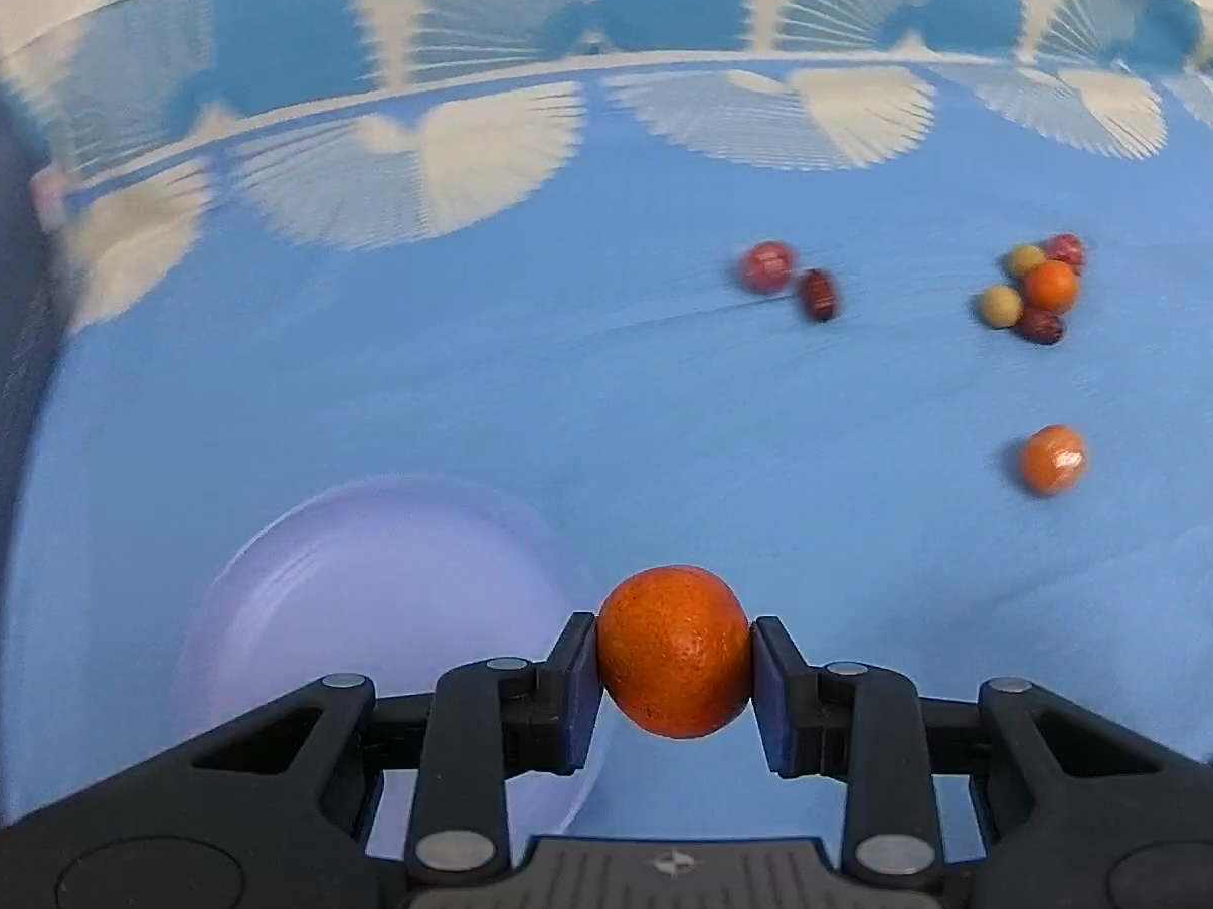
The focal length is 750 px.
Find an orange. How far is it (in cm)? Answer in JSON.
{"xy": [671, 630], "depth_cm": 13.4}
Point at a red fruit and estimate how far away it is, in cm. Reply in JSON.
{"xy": [765, 267], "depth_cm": 43.2}
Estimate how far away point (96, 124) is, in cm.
40.0
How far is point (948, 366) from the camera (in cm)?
42.1
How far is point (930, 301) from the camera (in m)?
0.449
